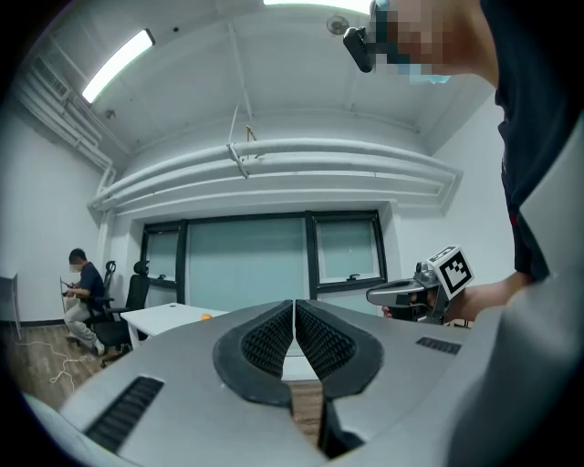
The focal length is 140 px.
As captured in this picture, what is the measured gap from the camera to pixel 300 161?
3.657 feet

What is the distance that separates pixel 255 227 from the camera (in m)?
1.691

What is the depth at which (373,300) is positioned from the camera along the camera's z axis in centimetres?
21.7

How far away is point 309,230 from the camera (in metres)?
1.605

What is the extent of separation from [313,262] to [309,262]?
0.041 meters

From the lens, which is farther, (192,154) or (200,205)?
(200,205)

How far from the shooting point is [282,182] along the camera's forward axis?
1.400 meters

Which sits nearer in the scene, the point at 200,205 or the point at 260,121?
the point at 200,205

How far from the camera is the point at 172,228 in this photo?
5.331 feet

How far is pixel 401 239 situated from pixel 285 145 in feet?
4.893

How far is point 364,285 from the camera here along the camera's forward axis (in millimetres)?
1482

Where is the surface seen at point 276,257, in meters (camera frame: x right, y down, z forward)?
(-0.201, 0.297, 1.611)

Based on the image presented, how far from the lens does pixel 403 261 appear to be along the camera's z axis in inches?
48.94

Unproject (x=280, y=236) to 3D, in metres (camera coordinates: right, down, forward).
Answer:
(-0.150, 0.048, 1.663)

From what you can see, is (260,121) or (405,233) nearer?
(405,233)

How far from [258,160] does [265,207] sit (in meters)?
0.518

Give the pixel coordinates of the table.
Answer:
[168, 316]

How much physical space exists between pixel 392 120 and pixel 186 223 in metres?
3.575
